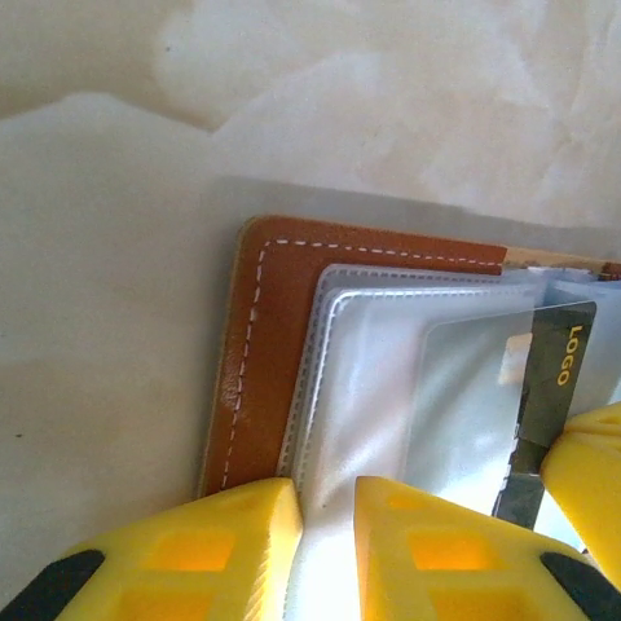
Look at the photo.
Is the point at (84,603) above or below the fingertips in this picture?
below
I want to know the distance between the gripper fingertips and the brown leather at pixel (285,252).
4.7cm
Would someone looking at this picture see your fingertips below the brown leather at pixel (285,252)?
yes
